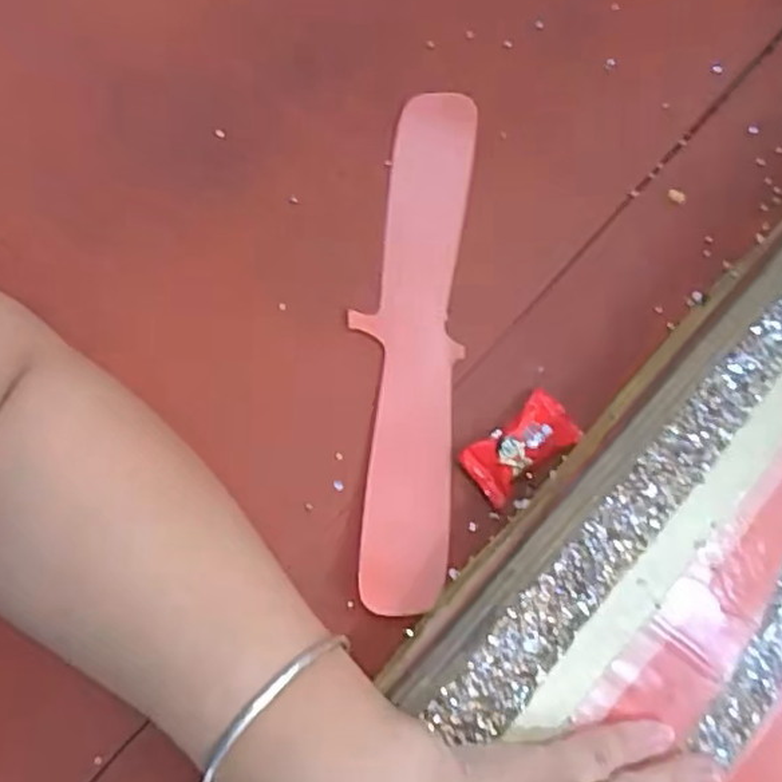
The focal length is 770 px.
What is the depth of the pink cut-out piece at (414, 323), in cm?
34.4
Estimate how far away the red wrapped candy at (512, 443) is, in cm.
32.9
